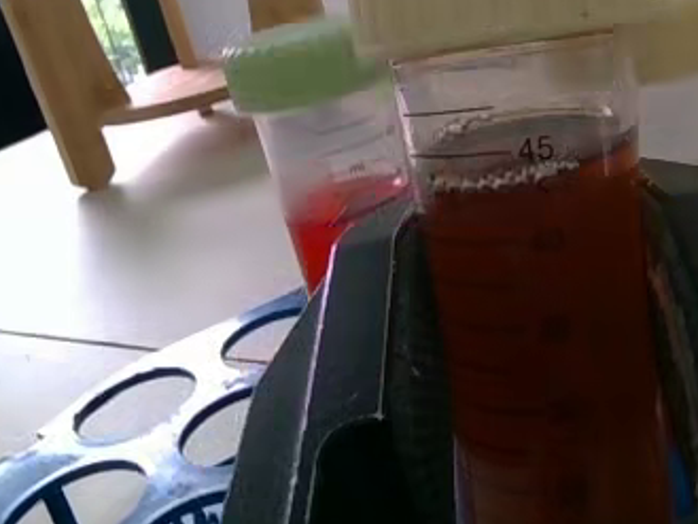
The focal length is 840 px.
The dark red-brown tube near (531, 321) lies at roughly 85 mm from the camera.
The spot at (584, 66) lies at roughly 77 mm from the camera.
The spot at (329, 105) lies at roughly 157 mm from the camera.
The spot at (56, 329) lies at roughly 411 mm from the camera.
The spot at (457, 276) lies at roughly 88 mm from the camera.
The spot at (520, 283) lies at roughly 84 mm from the camera.
